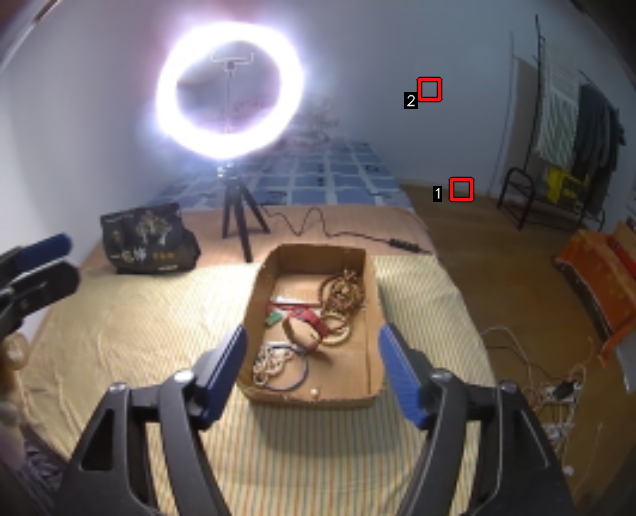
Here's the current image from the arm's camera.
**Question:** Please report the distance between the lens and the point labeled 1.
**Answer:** about 165.0 centimetres

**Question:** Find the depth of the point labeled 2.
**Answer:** about 120.9 centimetres

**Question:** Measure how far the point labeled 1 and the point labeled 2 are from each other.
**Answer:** about 84.0 centimetres

